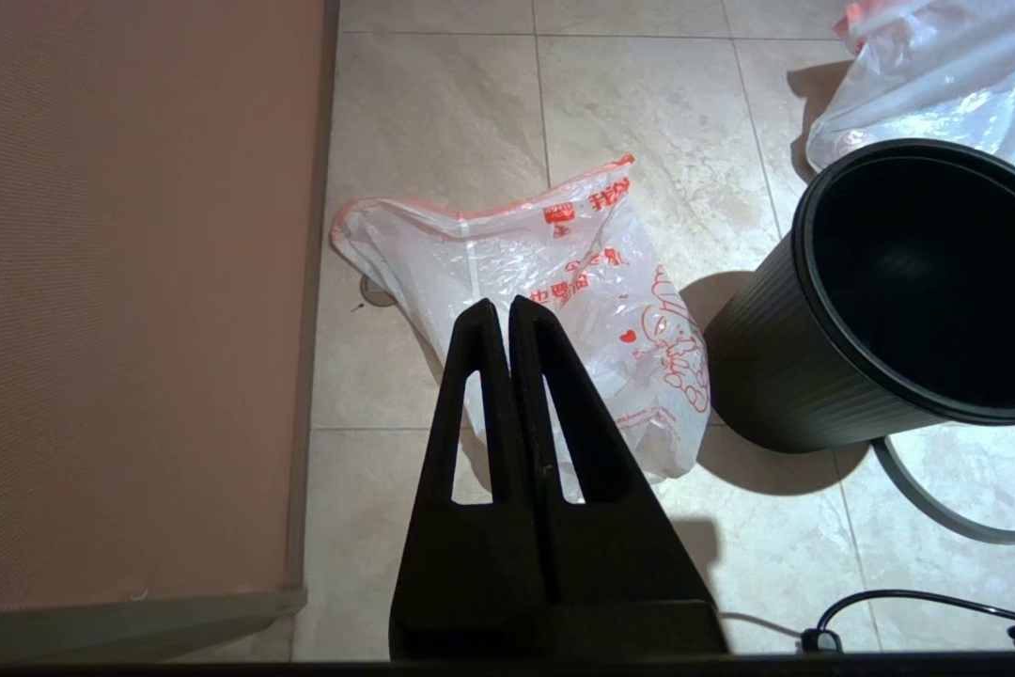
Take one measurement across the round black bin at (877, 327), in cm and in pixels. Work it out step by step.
Real size ≈ 25.8 cm
Edge pixels: (877, 144), (877, 436)
Size in the image = 436 − 144 = 292 px
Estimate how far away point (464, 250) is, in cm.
76.1
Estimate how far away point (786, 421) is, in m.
0.613
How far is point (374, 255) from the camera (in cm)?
75.2
